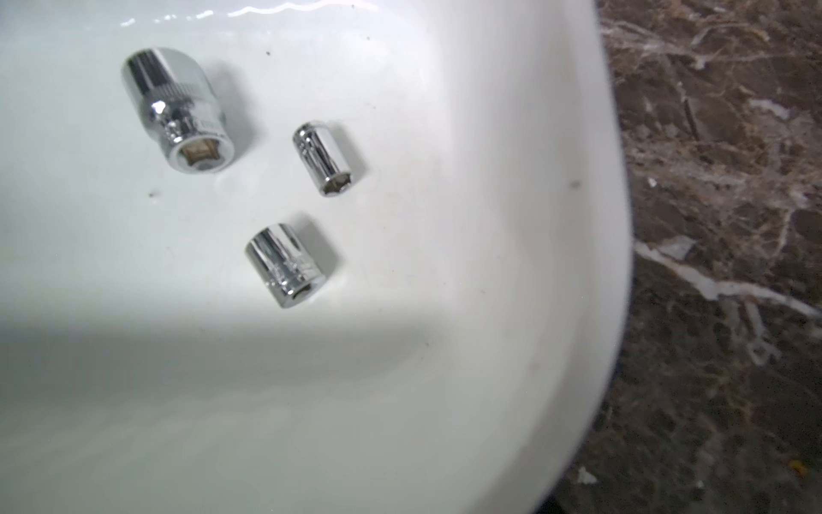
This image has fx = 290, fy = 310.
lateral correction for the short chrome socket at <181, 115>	left
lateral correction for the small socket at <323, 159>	left
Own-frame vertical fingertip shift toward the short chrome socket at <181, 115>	up
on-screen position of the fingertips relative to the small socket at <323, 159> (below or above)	below
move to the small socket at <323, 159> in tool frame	left by 0.029 m, up by 0.073 m, forward by 0.041 m
